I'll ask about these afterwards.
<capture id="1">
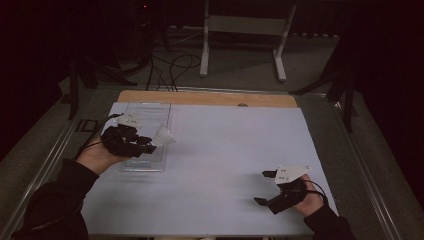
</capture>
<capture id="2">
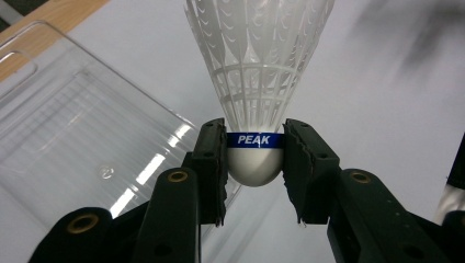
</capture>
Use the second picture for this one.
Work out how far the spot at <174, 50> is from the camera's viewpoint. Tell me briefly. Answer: The depth is 315 mm.
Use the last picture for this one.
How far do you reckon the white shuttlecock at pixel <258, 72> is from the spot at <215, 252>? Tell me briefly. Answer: 200 mm or so.
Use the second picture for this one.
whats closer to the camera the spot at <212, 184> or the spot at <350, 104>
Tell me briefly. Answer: The spot at <212, 184> sits closer.
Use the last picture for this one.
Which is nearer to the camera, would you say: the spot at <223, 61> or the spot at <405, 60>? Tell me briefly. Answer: The spot at <223, 61> is nearer the lens.
